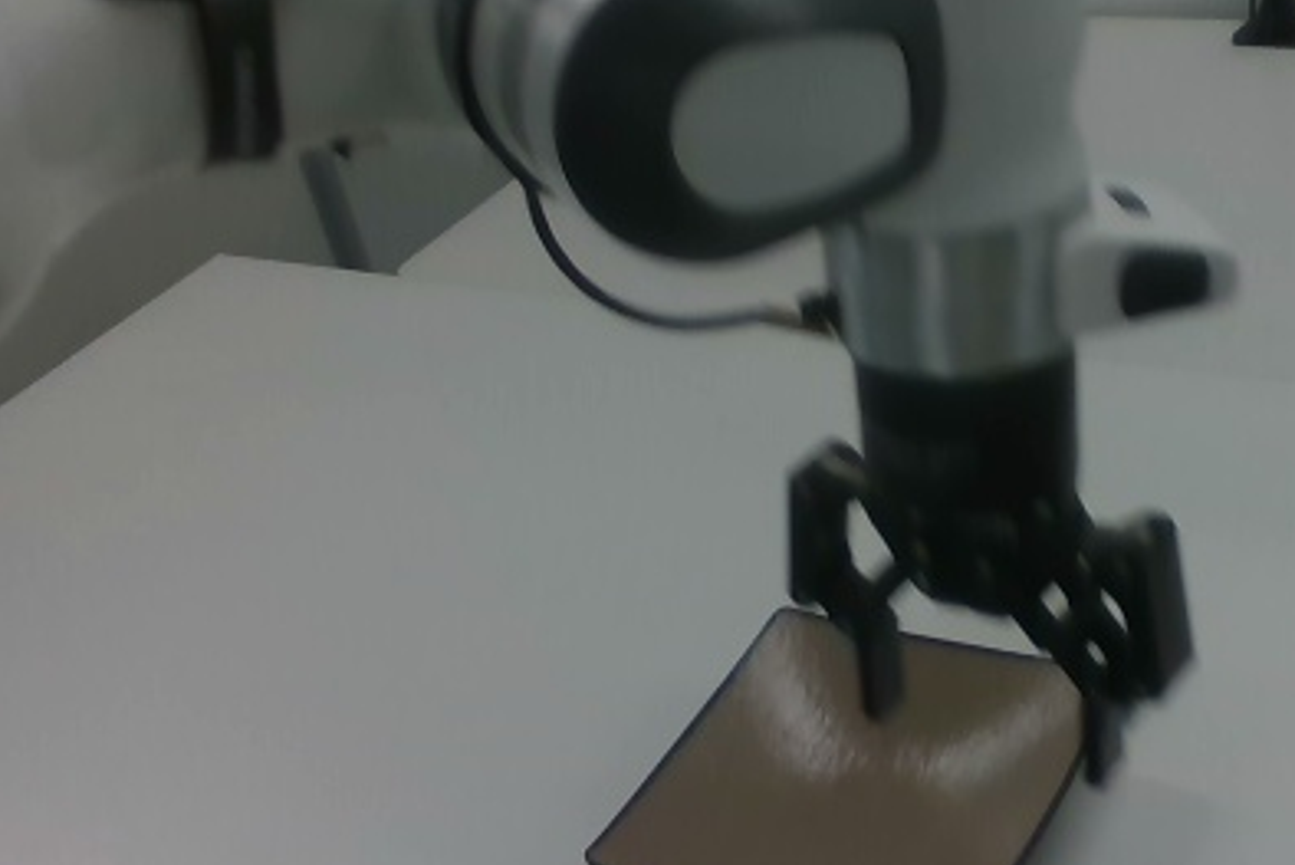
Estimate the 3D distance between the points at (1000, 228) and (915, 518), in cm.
13.3
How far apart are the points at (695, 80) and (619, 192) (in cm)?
3.8
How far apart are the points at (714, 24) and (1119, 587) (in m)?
0.240
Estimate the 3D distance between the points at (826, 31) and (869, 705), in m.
0.301
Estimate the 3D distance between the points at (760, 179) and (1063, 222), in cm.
11.2
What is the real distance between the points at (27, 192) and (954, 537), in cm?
32.1
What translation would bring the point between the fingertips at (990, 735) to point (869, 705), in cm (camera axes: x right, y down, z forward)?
-4.5, -0.9, 1.1
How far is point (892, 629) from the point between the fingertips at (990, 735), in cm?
5.3
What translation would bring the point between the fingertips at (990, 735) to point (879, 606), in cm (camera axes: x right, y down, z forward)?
-4.1, -4.9, -2.4
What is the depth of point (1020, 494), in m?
0.645
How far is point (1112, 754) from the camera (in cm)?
69.5
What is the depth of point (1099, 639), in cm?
69.3
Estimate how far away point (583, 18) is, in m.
0.521
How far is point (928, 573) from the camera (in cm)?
69.7
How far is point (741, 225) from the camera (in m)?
0.544
